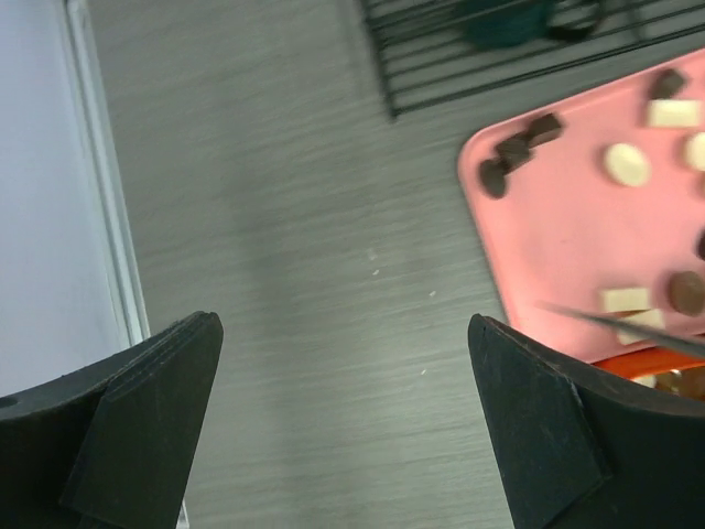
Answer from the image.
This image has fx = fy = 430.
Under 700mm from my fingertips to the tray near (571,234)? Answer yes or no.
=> yes
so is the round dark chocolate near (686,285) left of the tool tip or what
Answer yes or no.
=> no
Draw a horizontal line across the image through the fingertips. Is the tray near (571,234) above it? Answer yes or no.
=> yes
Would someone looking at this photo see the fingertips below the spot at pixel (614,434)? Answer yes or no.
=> no
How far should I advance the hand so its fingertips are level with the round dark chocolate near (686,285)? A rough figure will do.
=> approximately 126mm
